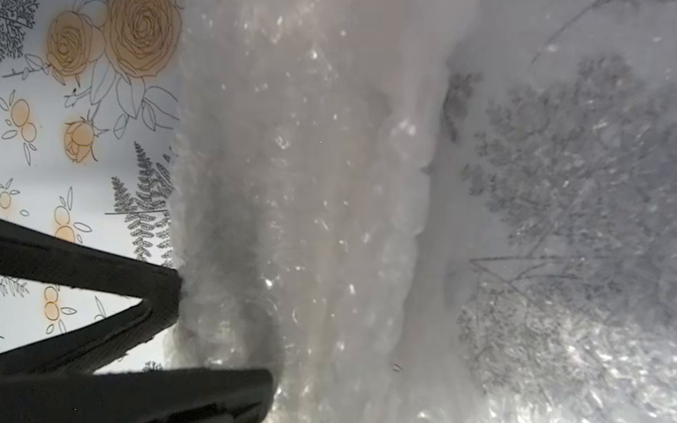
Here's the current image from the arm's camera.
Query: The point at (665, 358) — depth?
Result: It's roughly 5.5 in from the lens.
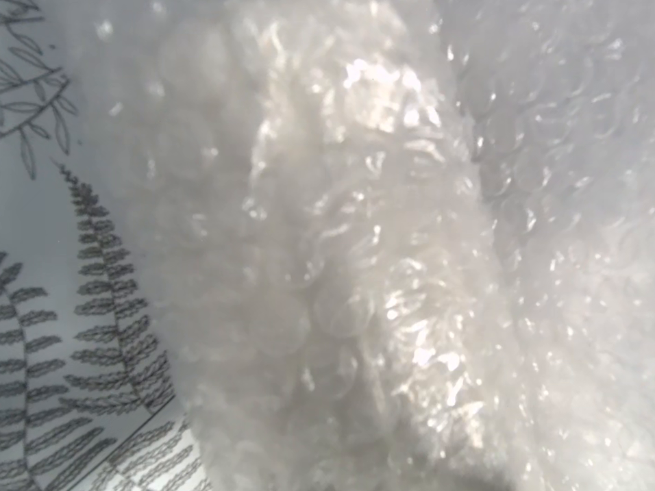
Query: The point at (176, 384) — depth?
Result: It's roughly 4.8 in from the lens.
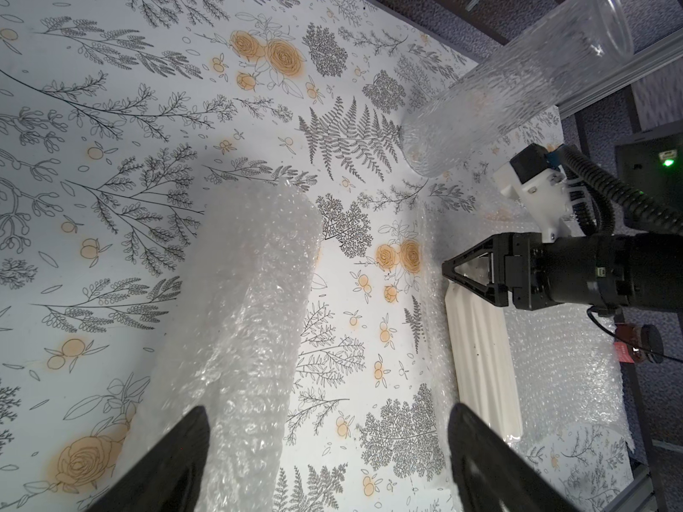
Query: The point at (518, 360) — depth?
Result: It's roughly 16.4 in from the lens.
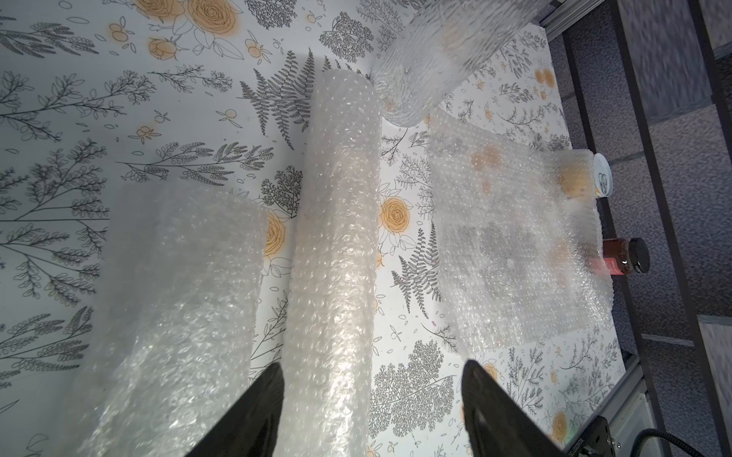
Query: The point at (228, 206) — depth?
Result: It's roughly 6.2 in from the lens.
